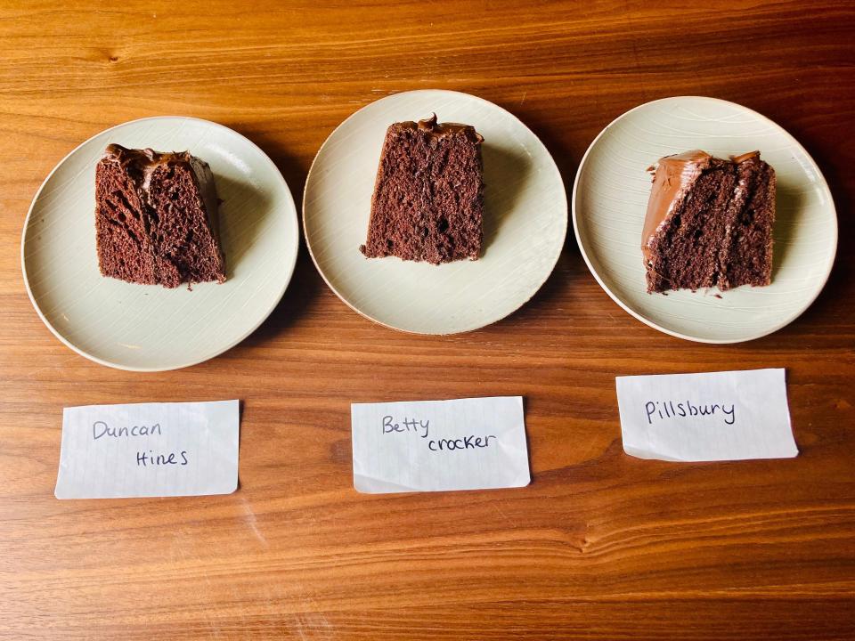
Q1. Would you say the white paper note at (149, 450) sits under 38 inches away from the camera?
A1. yes

Q2. Estimate the distance between the camera and the plate rim at (194, 361).
A2. roughly 18.6 inches

Q3. The slice of chocolate cake at (427, 194): less than 30 inches from camera?
A3. yes

Q4. Depth estimate for the surface at (765, 458), please.
A4. roughly 18.6 inches

Q5. camera to the surface at (561, 361) distance pls
A5. roughly 19.4 inches

Q6. Range to the surface at (449, 141)?
A6. roughly 19.3 inches

Q7. please estimate depth for the surface at (670, 369)
A7. roughly 19.3 inches

